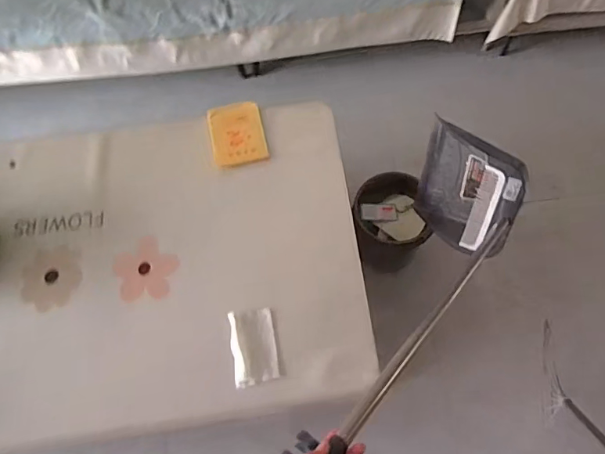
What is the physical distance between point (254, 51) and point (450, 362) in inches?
47.40

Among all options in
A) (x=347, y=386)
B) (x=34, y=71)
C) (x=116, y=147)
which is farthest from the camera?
(x=34, y=71)

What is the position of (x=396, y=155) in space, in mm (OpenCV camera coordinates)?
(353, -268, 1708)

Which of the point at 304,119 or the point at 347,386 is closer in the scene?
the point at 347,386

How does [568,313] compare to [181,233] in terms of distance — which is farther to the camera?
[568,313]

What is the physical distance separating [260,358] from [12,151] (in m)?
0.864

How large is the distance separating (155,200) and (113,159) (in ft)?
0.581

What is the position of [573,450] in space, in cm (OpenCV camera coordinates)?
(77.0, 63.5, 125.8)

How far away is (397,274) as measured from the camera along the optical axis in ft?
4.383

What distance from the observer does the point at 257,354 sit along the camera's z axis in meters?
0.973

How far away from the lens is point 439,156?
1.084 meters

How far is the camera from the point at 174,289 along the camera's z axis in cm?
108.3

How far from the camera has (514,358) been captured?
53.62 inches

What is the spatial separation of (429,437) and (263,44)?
4.410 ft

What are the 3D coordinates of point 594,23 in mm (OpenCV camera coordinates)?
(1044, -729, 1569)

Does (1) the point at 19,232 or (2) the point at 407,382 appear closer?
(1) the point at 19,232

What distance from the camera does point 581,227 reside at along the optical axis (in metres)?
1.335

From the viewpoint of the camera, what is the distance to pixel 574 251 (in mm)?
1342

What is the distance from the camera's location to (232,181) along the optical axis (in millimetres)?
1176

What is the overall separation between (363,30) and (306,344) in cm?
110.7

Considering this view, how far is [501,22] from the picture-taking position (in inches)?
62.80

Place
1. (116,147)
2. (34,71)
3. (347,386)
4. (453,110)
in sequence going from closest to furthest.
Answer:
(347,386) < (116,147) < (34,71) < (453,110)

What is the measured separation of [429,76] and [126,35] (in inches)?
41.76
